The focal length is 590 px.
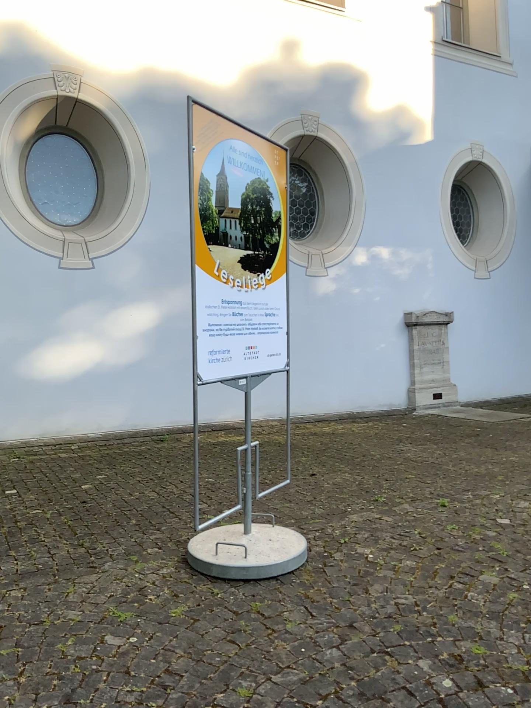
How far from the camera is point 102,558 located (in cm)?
309

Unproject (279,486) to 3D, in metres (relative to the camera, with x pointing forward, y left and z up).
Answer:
(4.47, -0.11, -1.07)

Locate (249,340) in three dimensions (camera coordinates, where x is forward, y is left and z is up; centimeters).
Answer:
(318, 8, 3)

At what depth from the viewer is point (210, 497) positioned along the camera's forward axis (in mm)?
4477

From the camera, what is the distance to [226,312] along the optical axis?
300 centimetres

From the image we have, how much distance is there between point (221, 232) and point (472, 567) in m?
2.11

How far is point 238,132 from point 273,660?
92.9 inches

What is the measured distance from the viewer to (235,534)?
10.4ft

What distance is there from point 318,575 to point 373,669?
0.80 meters

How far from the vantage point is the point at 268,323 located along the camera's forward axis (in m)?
3.35

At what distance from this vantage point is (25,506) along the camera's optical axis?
4.09 metres

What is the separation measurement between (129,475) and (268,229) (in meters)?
2.69

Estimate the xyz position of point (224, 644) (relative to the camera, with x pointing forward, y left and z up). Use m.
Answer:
(2.27, 0.16, -1.15)

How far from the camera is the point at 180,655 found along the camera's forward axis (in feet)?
7.18

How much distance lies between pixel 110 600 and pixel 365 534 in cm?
152

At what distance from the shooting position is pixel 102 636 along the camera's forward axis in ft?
7.58

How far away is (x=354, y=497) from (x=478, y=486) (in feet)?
3.36

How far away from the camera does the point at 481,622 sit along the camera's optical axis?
242 centimetres
